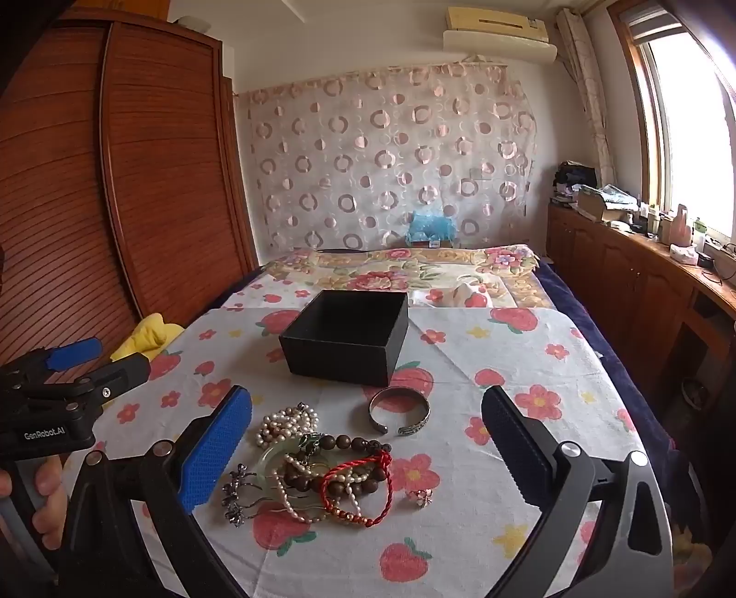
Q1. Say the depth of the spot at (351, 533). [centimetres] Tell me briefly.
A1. Depth: 16.4 cm.

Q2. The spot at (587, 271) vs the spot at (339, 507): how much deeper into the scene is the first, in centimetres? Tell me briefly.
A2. Roughly 117.4 cm farther from the camera.

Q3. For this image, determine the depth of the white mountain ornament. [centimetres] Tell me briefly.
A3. The camera can't see the white mountain ornament from here.

